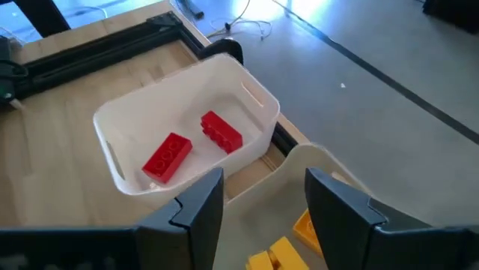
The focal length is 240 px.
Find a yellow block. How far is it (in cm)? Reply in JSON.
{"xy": [292, 259], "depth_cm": 23.2}
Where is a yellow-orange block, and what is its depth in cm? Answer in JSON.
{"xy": [303, 229], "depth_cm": 26.2}
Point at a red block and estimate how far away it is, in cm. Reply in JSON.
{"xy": [167, 158], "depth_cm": 31.3}
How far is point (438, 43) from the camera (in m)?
1.87
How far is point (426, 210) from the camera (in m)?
1.12
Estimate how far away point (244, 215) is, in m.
0.29
